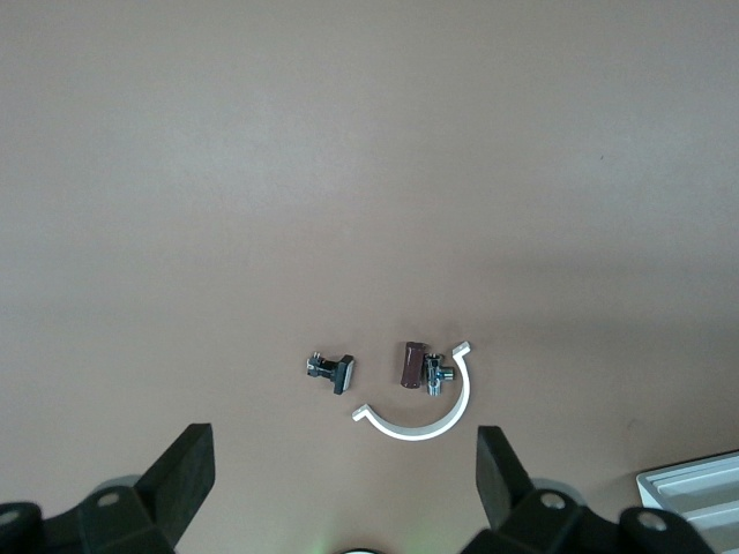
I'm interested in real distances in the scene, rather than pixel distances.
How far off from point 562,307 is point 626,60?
32.5cm

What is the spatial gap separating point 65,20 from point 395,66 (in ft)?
1.459

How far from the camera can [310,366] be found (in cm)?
64.9

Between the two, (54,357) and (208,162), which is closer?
(208,162)

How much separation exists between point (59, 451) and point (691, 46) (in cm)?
107.4

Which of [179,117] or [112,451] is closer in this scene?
[179,117]

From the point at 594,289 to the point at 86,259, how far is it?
729 mm

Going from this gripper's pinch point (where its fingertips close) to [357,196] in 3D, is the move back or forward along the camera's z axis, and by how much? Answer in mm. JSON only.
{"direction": "forward", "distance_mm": 447}

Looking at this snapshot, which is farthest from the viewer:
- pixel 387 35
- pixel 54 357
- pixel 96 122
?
pixel 54 357

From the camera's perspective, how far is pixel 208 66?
59.1 cm

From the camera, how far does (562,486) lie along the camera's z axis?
67.1cm

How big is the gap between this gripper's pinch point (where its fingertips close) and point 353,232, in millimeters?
475

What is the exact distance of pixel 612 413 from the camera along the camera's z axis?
64.6 cm

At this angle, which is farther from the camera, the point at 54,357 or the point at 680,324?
the point at 54,357

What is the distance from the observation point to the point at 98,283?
658 mm

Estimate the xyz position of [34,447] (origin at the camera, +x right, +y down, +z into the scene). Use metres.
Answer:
(-0.547, 0.267, 0.716)

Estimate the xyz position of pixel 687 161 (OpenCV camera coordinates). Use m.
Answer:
(0.408, -0.157, 0.575)

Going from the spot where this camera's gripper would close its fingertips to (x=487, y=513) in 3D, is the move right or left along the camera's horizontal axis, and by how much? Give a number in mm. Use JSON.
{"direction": "right", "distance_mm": 45}

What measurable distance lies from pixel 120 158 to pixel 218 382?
0.351m

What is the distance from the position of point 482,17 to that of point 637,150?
0.263m

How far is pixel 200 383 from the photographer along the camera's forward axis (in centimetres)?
67.8

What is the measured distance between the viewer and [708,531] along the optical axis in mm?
571

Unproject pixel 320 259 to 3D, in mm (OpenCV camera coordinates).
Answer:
(-74, -32, 631)

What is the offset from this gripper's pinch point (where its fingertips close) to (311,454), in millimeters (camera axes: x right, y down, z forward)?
(-85, 203, 523)

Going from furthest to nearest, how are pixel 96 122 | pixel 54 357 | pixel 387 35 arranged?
pixel 54 357, pixel 96 122, pixel 387 35

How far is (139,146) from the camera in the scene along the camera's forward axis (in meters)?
0.616

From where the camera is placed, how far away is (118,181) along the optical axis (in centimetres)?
62.8
